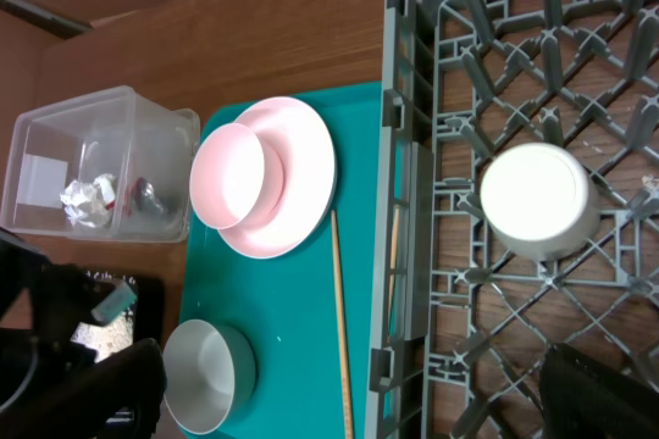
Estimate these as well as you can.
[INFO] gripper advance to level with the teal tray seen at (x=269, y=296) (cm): 30.0
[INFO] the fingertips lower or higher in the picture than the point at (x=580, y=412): higher
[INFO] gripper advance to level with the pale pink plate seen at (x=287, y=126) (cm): 38.7
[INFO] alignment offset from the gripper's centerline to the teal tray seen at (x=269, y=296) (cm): 9.5 to the left; 19.8 down
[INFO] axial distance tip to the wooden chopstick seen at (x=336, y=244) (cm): 29.0
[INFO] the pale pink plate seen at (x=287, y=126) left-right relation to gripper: left
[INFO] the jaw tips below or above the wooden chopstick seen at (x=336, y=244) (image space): below
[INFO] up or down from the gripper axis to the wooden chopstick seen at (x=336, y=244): down
